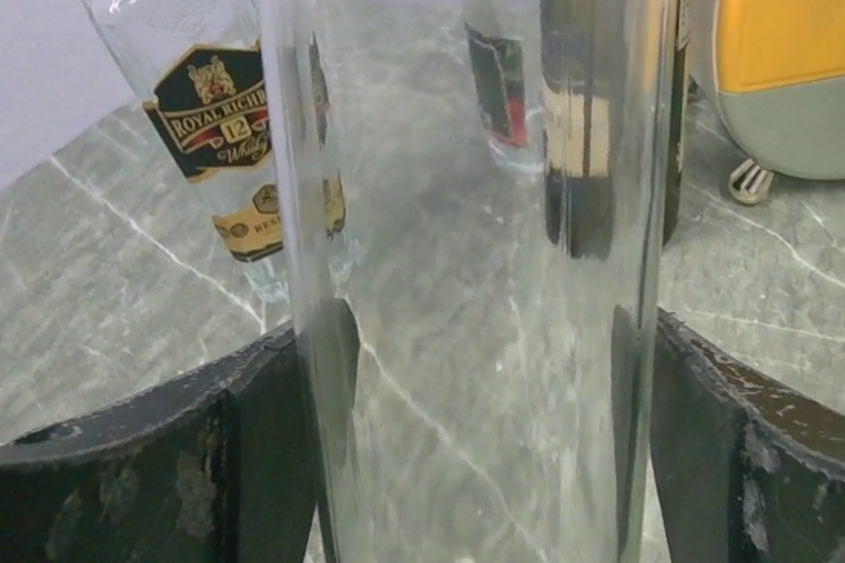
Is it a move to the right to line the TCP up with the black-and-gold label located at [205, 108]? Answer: nope
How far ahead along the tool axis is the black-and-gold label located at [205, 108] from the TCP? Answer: 16.3 cm
